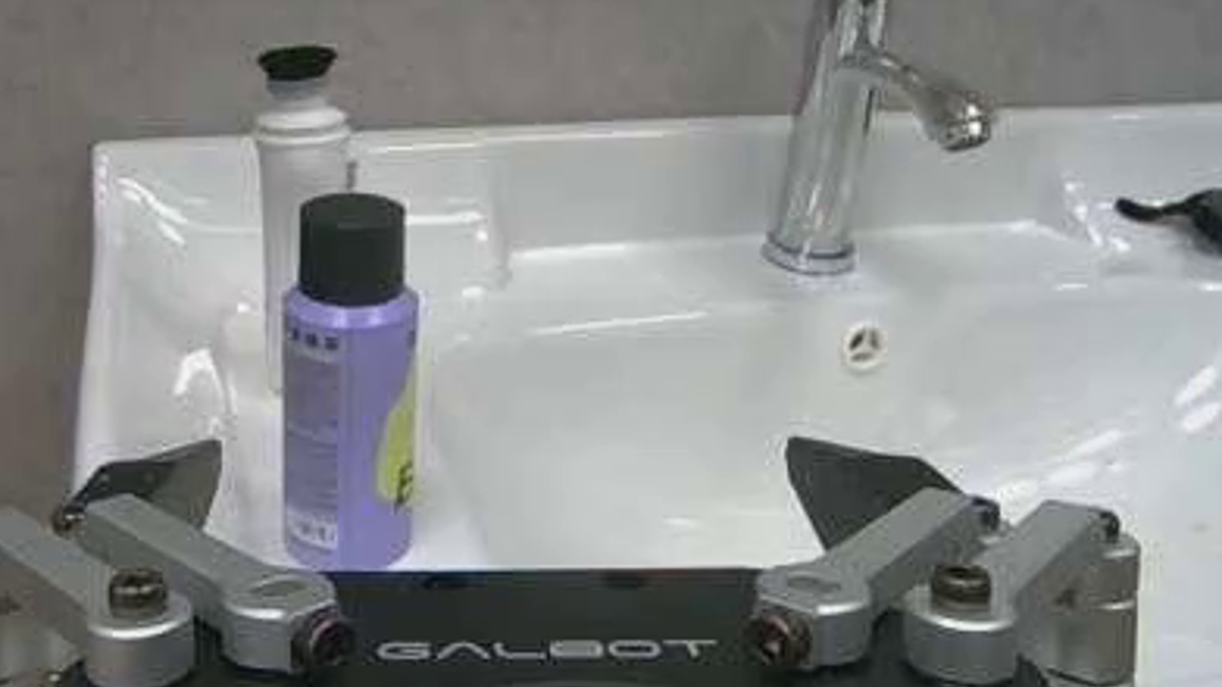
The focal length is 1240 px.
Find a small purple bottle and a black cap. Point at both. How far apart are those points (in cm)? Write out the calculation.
Small purple bottle: pixel (351, 307), depth ≈ 38.5 cm
Black cap: pixel (351, 229), depth ≈ 37.9 cm
Offset across the image ≈ 2.5 cm
Depth offset = 38.5 − 37.9 = 0.6 cm
Distance = √(offset across the image² + depth offset²) = √(2.5² + 0.6²) = 2.6 cm
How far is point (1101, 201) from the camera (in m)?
0.767
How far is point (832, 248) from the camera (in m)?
0.695
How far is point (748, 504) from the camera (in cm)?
63.7
